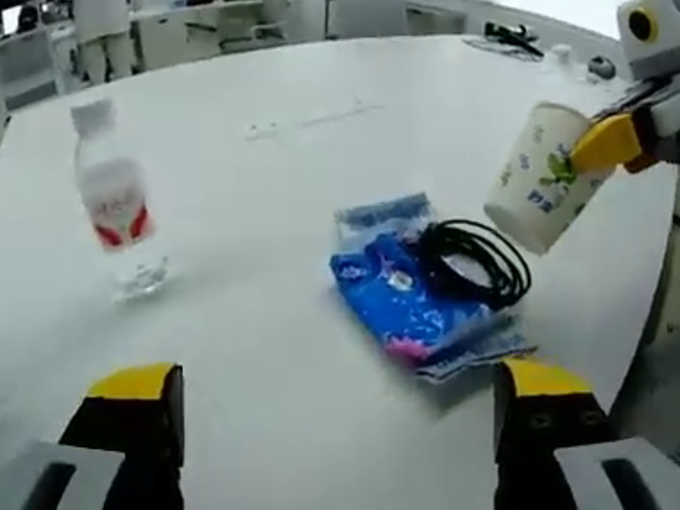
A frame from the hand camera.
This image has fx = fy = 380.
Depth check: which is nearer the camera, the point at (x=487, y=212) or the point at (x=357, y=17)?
the point at (x=487, y=212)

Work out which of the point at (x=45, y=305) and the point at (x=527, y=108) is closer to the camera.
the point at (x=45, y=305)

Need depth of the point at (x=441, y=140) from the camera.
58.6 centimeters

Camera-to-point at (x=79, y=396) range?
23.0 centimeters

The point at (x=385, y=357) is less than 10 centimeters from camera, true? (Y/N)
N

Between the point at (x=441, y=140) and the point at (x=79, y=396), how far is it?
59.4 centimeters

